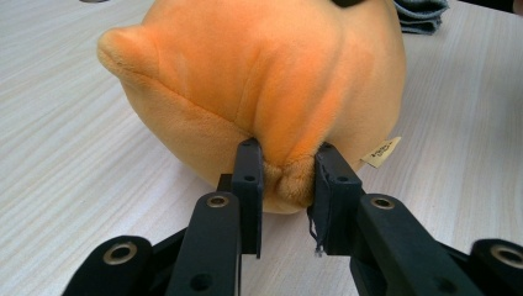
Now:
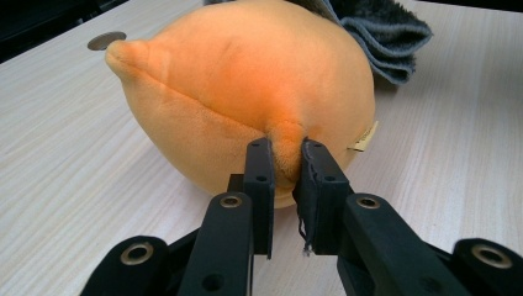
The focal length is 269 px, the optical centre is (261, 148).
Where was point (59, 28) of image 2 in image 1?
out of view
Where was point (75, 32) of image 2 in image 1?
out of view
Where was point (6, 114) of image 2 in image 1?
out of view
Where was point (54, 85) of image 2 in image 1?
[38, 33]
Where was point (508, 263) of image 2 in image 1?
on the gripper
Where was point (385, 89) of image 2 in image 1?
hidden
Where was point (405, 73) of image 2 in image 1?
moved
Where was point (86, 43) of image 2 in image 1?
out of view
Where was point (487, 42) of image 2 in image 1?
[490, 39]
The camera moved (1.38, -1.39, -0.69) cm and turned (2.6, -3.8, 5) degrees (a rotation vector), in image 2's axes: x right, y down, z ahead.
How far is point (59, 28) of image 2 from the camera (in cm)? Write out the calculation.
Match in image 1: out of view, so can't triangulate
Estimated depth ≈ 108.4 cm
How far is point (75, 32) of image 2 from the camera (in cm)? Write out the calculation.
Match in image 1: out of view, so can't triangulate
Estimated depth ≈ 37.7 cm
